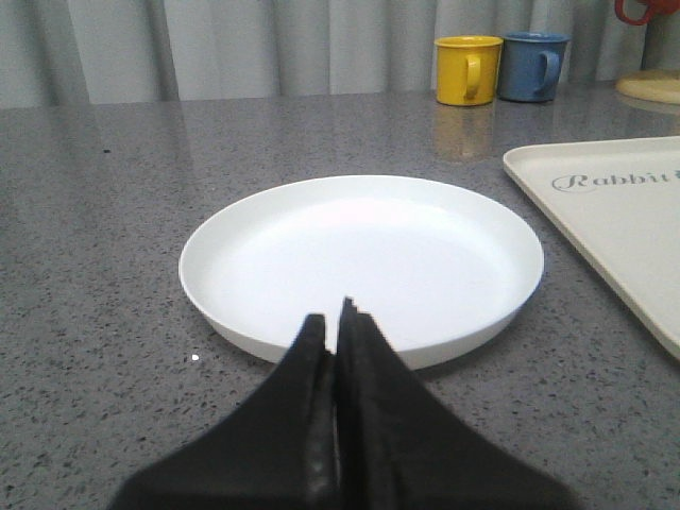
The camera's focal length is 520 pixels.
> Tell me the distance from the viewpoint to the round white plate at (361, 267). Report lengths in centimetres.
28.6
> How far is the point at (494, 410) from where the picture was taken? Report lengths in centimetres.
19.0
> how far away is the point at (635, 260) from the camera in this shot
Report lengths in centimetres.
27.3
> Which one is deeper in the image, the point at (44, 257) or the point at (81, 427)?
point at (44, 257)
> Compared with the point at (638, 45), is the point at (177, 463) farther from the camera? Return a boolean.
false
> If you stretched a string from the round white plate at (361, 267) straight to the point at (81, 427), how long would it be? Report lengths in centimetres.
15.1
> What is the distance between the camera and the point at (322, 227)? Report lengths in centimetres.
32.9
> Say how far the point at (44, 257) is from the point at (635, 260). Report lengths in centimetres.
33.2
